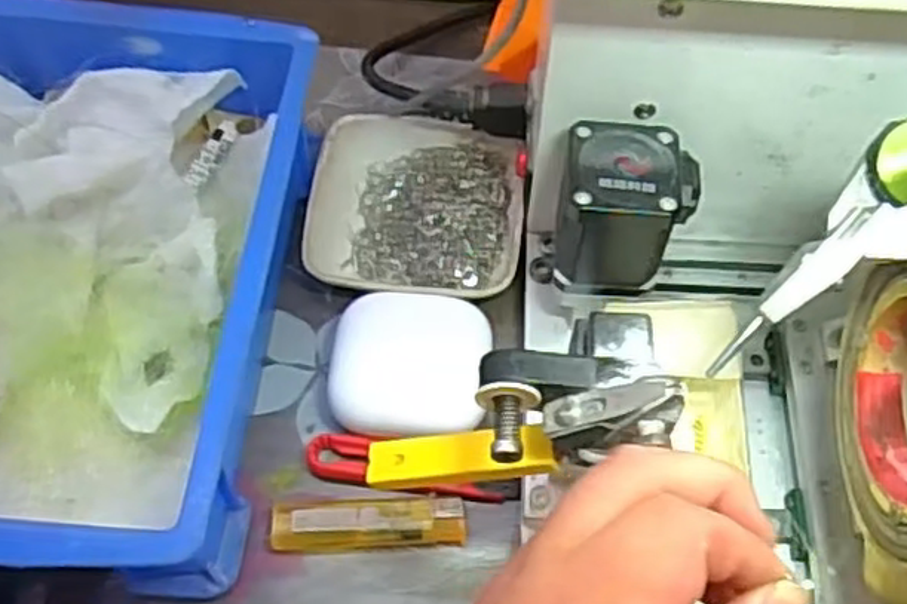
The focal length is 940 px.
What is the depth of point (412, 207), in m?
0.43
